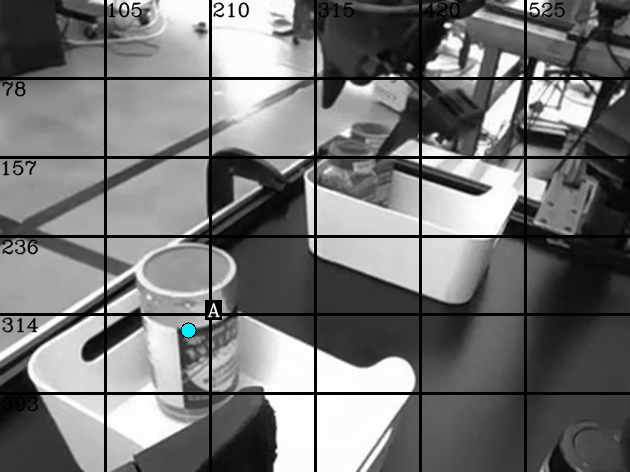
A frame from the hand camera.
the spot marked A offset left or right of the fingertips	13.6 centimetres to the left.
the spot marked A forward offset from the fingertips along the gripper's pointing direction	22.2 centimetres.
